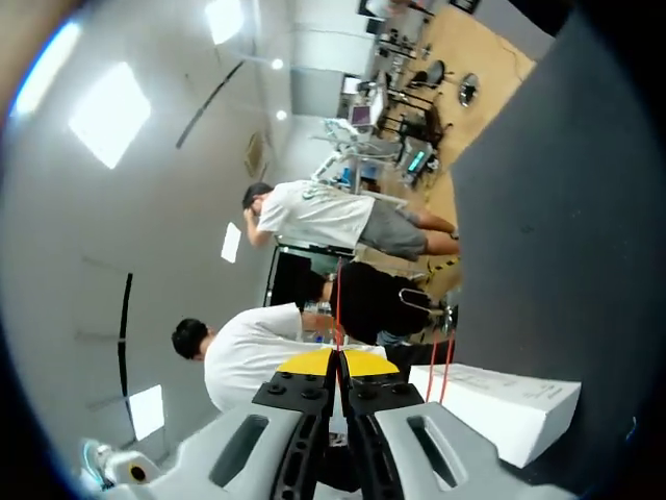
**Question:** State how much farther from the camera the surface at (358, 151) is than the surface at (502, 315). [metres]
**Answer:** About 2.18 m.

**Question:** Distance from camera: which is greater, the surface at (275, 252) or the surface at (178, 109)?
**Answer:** The surface at (275, 252).

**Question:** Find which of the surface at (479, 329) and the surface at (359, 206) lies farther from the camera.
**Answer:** The surface at (359, 206).

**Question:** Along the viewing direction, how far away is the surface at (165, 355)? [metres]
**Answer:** About 1.75 m.

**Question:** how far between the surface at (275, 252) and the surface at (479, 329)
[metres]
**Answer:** About 5.66 m.

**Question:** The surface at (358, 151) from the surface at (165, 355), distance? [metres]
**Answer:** About 3.38 m.

